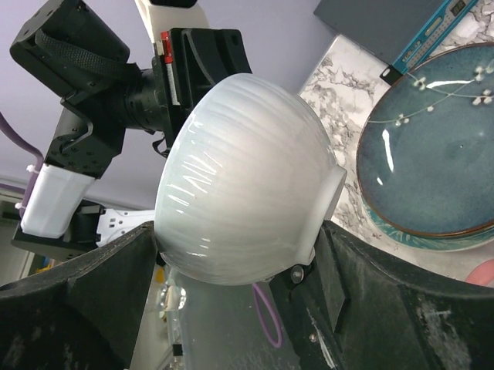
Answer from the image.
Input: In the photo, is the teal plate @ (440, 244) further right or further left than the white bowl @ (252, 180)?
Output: Right
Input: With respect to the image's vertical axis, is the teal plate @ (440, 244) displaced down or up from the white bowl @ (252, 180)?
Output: Down
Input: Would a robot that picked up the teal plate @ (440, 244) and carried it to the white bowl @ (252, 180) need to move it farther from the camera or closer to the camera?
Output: Closer
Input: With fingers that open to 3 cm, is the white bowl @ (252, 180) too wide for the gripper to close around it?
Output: Yep
